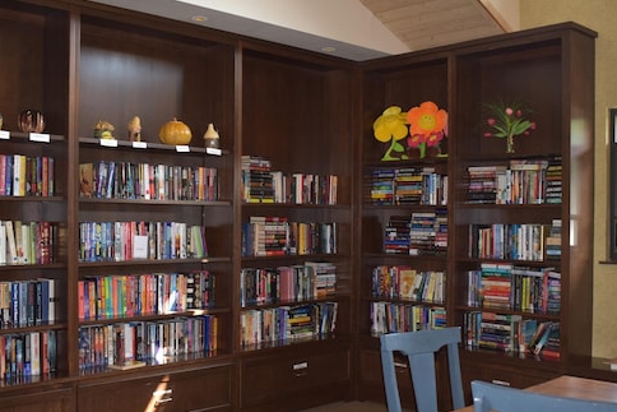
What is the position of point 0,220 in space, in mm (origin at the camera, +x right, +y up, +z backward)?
(-1770, -81, -4261)

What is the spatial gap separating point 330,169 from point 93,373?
2490mm

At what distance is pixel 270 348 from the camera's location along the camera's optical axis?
508cm

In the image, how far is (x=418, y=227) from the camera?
553 cm

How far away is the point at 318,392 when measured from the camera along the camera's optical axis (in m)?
5.41

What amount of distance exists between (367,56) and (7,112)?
261 cm

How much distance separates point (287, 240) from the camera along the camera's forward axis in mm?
5430

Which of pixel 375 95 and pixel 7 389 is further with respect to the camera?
pixel 375 95

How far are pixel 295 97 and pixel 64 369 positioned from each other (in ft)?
8.81

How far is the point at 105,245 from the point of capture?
4455mm

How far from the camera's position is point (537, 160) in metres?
5.05

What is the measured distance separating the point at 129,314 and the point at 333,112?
7.62 feet

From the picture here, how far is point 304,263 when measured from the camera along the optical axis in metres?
5.75

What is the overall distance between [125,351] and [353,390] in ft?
6.35

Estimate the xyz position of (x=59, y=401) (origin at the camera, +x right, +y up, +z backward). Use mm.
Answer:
(-1374, -1075, -4056)

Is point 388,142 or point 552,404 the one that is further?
point 388,142

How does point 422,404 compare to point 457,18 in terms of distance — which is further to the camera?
point 457,18

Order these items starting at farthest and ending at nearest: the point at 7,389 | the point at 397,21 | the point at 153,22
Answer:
1. the point at 397,21
2. the point at 153,22
3. the point at 7,389

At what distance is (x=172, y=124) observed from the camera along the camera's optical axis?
474 cm

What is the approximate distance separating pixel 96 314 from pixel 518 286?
2728 millimetres

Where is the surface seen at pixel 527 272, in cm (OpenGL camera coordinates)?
(145, -44, -494)

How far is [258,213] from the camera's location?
553 centimetres

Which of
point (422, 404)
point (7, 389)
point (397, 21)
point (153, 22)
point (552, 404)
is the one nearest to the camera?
point (552, 404)
